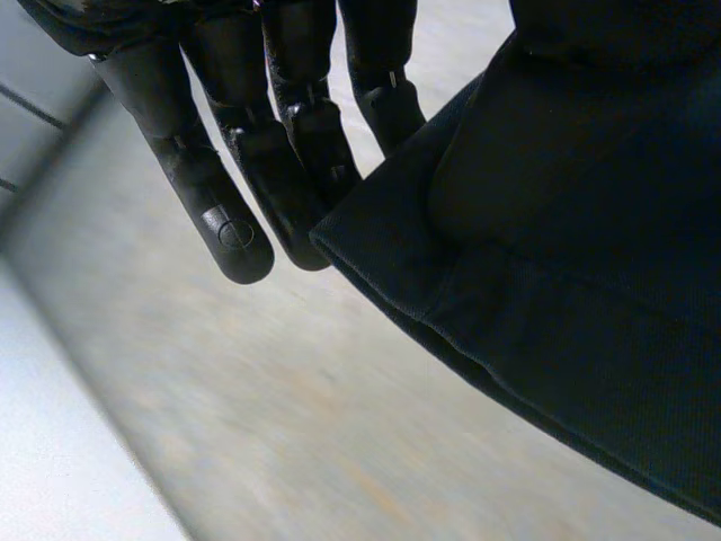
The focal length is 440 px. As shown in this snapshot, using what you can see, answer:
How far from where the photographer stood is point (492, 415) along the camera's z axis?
50.2cm

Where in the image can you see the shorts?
(564, 282)

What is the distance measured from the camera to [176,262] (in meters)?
0.770

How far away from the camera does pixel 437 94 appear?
70.7 centimetres

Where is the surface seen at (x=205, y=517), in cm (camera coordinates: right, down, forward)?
(-21.3, 33.3, 59.9)

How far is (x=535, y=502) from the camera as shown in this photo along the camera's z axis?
45.9 cm

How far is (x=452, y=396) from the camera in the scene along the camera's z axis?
52.7cm

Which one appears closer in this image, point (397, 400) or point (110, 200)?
point (397, 400)

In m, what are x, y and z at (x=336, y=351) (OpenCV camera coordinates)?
(-0.034, 0.105, 0.603)

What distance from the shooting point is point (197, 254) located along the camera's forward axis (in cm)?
75.7

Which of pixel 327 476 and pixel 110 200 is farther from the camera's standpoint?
pixel 110 200

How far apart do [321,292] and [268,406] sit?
175 mm

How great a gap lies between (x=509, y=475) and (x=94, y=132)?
109.9cm

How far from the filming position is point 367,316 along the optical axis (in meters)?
0.602

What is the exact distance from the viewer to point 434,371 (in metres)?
0.544

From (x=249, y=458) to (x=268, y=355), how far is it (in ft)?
0.461

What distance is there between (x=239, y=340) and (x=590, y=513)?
19.42 inches
